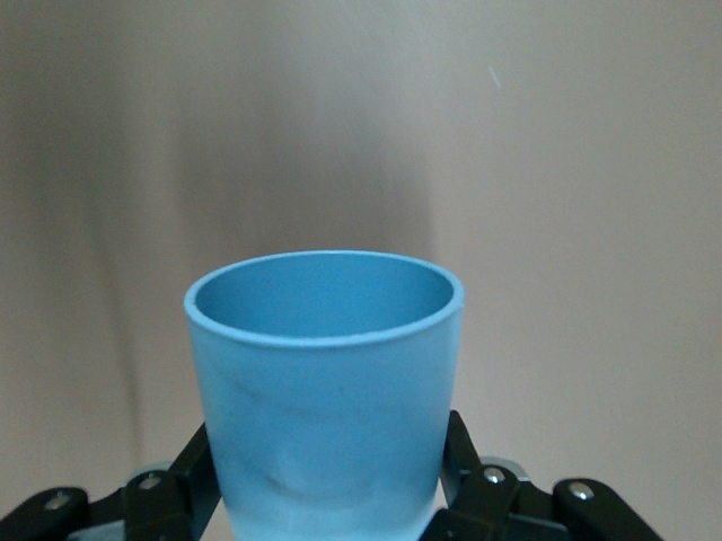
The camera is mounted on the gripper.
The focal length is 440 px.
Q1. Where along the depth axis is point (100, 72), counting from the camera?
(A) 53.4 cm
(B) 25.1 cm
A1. (B)

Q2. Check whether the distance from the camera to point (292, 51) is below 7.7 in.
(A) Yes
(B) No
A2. (B)

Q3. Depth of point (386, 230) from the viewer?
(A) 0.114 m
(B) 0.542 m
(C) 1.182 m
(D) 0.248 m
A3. (D)

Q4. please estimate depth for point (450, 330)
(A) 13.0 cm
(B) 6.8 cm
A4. (A)

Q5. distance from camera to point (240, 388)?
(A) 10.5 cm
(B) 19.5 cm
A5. (A)

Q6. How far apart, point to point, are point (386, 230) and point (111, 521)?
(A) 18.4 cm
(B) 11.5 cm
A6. (A)

